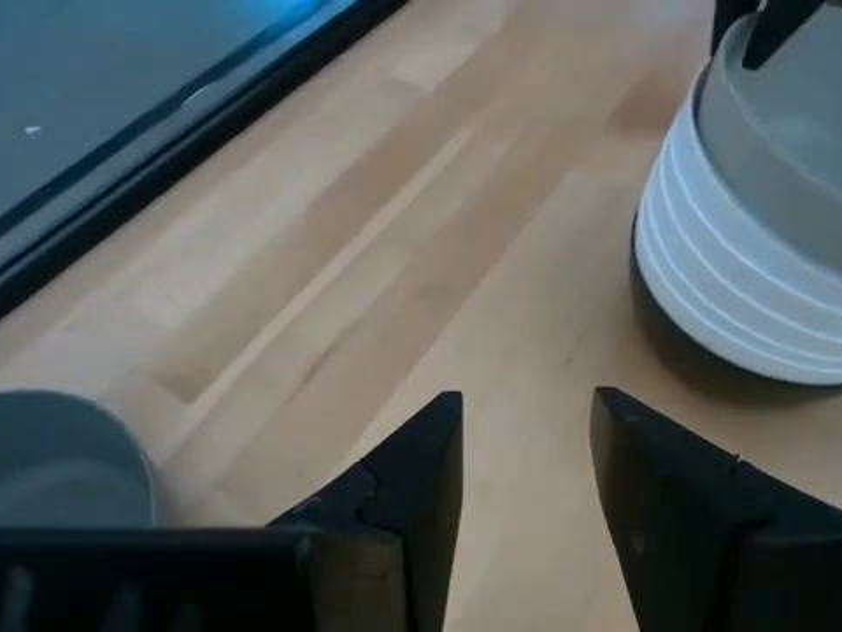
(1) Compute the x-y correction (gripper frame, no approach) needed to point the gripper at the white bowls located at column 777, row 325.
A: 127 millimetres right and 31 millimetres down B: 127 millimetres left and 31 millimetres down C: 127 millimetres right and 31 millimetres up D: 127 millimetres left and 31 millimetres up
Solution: A: 127 millimetres right and 31 millimetres down
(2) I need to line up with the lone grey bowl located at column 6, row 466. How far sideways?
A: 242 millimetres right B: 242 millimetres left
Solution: B: 242 millimetres left
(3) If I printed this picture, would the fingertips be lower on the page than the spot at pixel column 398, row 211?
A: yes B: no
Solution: A: yes
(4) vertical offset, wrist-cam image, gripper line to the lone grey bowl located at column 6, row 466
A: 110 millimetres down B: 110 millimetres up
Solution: A: 110 millimetres down
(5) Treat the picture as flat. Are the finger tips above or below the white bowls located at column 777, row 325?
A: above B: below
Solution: B: below
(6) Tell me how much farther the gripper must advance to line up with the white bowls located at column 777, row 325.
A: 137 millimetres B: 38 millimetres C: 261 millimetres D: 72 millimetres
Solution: A: 137 millimetres
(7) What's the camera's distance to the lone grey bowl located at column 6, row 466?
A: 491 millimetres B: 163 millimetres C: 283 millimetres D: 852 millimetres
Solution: C: 283 millimetres
